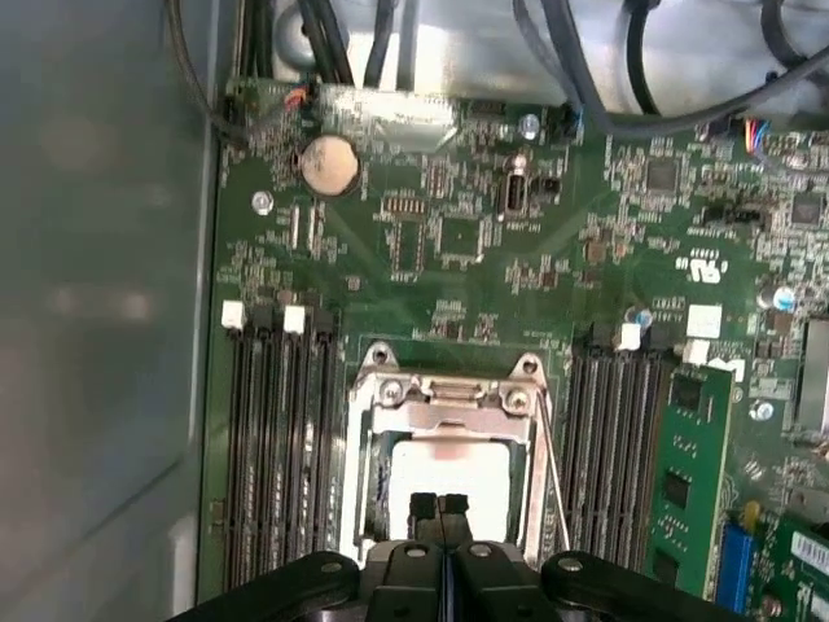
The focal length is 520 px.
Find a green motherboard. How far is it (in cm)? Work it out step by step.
Position in the image: (468, 236)
Edge pixels: (209, 339), (803, 364)
Size in pixels = √((803 - 209)² + (364 - 339)²) = 595 px
Actual size ≈ 22.6 cm
Distance = focal length · actual size / size in pixels = 520 · 22.6 / 595 = 19.8 cm
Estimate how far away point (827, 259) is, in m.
0.195
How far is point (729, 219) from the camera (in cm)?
18.6
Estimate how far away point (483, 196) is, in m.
0.188
